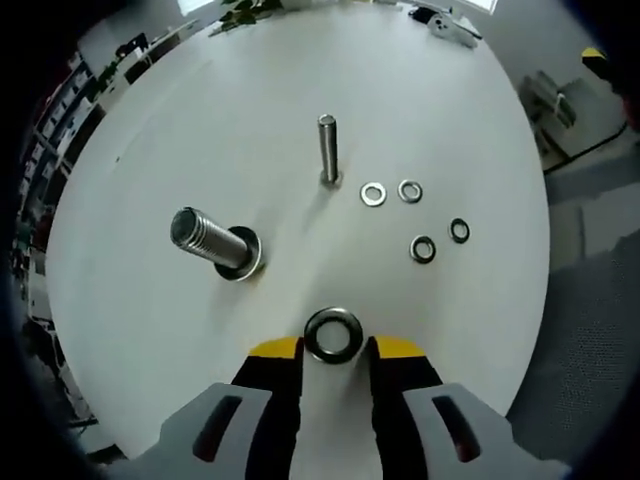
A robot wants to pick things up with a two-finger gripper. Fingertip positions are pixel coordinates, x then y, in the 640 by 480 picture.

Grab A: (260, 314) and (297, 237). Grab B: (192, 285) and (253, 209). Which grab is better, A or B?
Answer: B

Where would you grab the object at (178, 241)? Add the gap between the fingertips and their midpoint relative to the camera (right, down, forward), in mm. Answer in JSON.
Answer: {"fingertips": [[205, 281], [237, 212]], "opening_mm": 42, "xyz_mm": [-60, 1, 102]}

